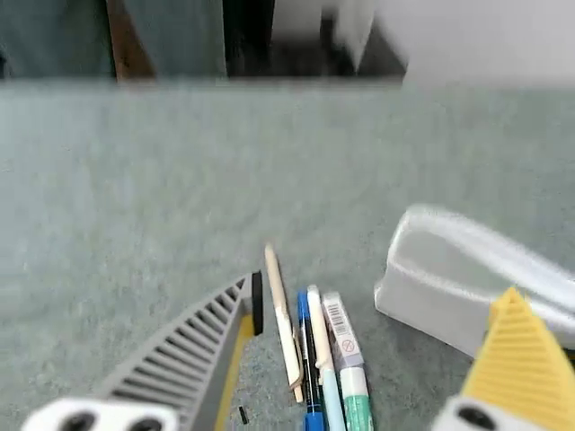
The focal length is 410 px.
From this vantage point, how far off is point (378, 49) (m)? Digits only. 1.607
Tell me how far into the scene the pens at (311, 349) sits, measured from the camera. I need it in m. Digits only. 0.339
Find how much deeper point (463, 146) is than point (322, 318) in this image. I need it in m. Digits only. 0.174
